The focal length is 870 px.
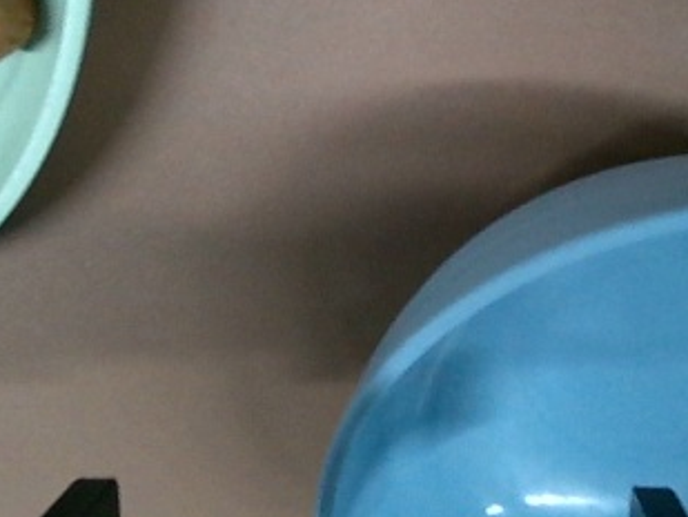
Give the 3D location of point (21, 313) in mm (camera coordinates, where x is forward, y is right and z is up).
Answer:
(202, -72, -12)

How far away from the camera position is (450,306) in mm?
119

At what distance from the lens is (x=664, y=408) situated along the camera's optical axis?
0.611 ft

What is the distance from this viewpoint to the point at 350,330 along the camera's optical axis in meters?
0.194

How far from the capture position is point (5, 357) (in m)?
0.210

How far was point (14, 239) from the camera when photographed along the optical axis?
0.192 m

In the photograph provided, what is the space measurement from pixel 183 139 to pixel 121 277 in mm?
38

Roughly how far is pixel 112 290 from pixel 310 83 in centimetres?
6.8

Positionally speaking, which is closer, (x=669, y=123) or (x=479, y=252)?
(x=479, y=252)

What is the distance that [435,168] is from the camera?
170mm

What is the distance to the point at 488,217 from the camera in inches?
6.84

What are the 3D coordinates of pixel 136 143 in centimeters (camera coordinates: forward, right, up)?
(17.5, -4.1, 2.3)

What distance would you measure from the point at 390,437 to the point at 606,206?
0.233 ft

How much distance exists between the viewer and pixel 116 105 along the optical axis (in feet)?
0.561

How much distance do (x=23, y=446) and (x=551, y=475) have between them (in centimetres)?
13.0

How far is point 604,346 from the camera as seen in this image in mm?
181

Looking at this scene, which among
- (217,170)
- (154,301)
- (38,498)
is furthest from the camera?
(38,498)

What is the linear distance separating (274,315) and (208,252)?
0.067 feet

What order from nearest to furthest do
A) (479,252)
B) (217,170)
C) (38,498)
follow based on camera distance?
(479,252) < (217,170) < (38,498)

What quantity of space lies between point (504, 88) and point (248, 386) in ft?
0.307

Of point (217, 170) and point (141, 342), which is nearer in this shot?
point (217, 170)

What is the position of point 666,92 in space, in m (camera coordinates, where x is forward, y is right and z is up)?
(0.155, 0.060, 0.031)

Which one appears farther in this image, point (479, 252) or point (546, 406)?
point (546, 406)
